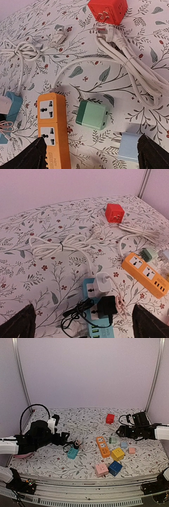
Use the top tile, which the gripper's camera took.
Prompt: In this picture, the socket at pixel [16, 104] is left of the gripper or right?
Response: left

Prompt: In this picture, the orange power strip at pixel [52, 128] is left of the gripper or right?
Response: left

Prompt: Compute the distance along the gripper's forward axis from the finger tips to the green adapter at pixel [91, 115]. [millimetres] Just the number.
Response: 84

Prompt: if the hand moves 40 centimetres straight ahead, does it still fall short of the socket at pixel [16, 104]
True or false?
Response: False.

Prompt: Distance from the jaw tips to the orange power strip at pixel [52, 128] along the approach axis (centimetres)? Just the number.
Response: 8.5

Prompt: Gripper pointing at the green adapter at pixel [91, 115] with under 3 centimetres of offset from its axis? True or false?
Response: False.

